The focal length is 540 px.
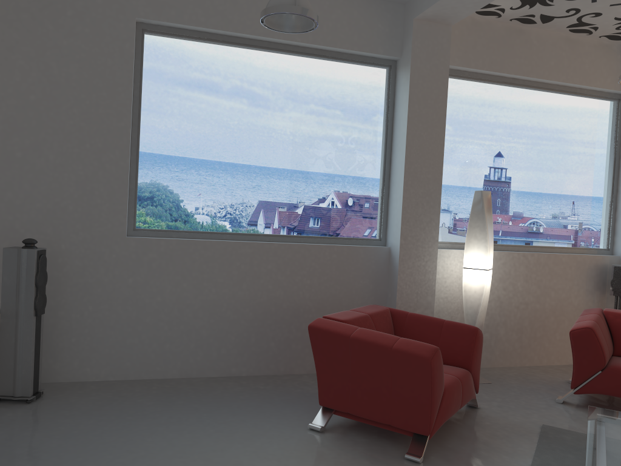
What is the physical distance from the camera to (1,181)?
13.7 ft

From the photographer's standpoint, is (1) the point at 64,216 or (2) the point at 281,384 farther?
(2) the point at 281,384

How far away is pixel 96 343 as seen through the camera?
14.5 ft

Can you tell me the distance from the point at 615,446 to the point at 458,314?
2.50 m

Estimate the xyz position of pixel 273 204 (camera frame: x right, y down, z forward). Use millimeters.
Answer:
(-343, -259, 4942)

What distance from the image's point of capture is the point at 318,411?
404 cm

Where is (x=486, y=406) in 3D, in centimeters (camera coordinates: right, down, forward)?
(142, 140, 434)

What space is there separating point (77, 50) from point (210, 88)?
42.8 inches

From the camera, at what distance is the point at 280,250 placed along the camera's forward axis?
191 inches

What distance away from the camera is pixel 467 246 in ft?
16.4

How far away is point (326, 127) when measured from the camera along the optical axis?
5053 millimetres

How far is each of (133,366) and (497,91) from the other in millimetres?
4422

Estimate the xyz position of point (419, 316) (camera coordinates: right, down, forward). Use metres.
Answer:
(0.88, 0.67, 4.35)

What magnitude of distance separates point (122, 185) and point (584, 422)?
4.10 meters

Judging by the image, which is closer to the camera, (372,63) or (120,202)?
(120,202)

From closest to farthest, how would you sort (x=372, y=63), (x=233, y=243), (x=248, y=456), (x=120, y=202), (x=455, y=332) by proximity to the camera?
(x=248, y=456)
(x=455, y=332)
(x=120, y=202)
(x=233, y=243)
(x=372, y=63)

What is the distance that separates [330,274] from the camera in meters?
5.00

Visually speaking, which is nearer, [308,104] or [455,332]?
[455,332]

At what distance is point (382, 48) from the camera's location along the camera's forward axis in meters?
5.04

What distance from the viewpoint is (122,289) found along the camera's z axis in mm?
4472

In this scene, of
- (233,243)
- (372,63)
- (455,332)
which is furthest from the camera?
(372,63)

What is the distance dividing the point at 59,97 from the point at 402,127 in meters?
2.95

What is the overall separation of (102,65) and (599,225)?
536 cm
